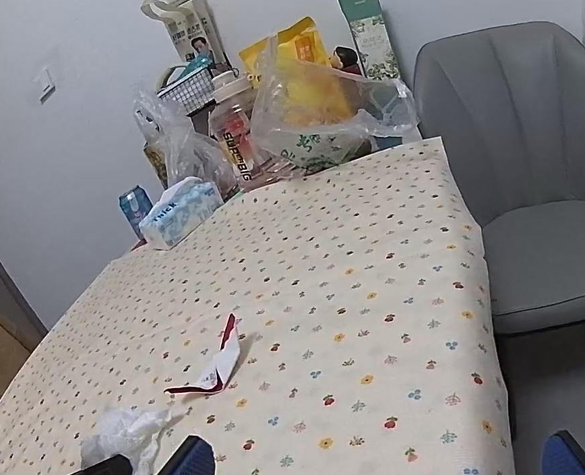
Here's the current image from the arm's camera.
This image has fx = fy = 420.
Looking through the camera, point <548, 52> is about 0.787 m away.
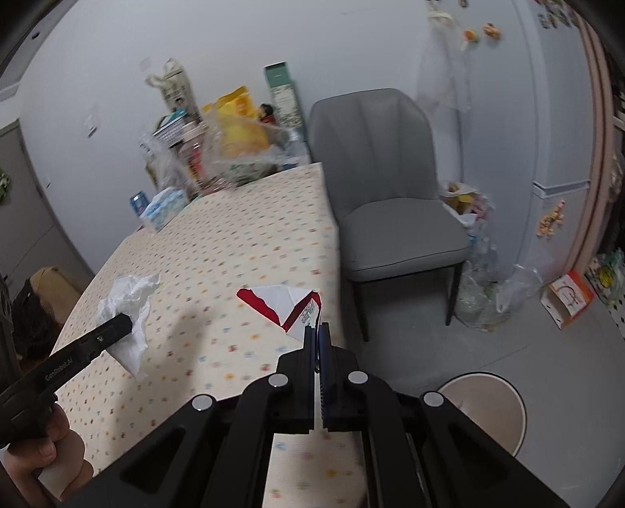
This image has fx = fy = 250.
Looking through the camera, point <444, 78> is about 0.750 m away.
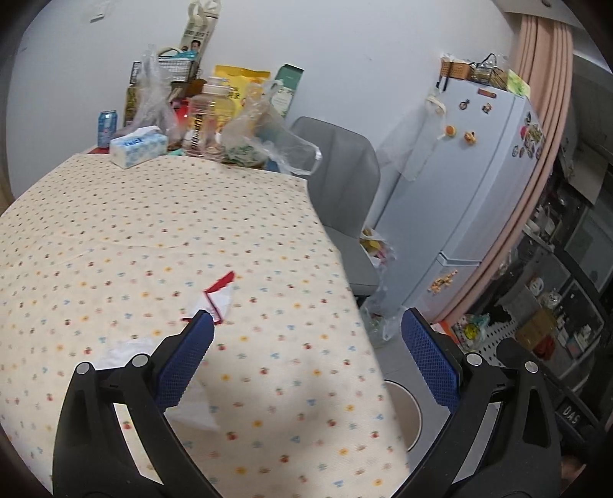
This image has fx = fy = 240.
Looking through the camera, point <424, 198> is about 1.071 m away.
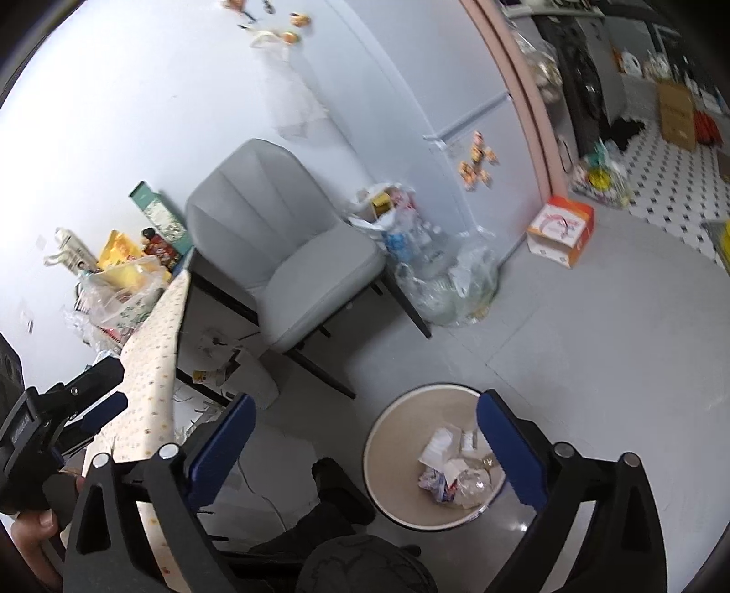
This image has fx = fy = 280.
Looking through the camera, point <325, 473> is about 0.806 m away.
